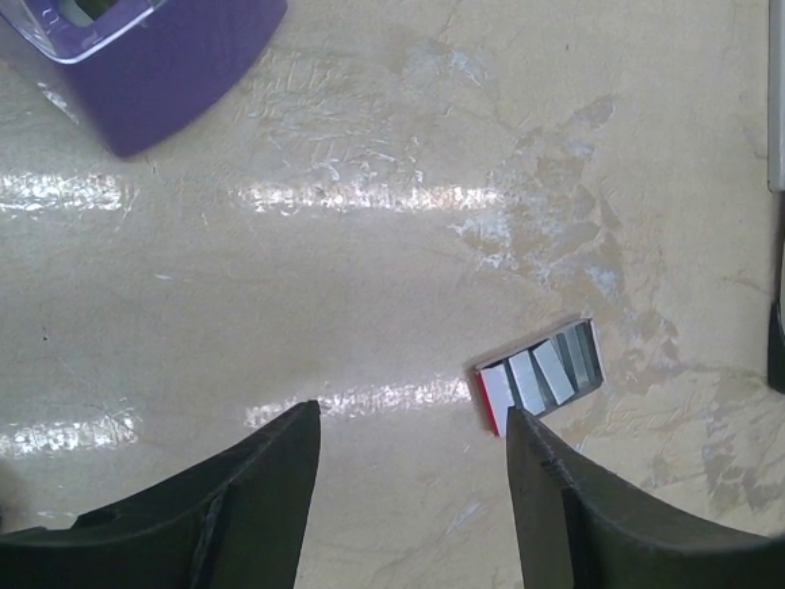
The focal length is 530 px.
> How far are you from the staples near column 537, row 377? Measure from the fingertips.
14.2 centimetres
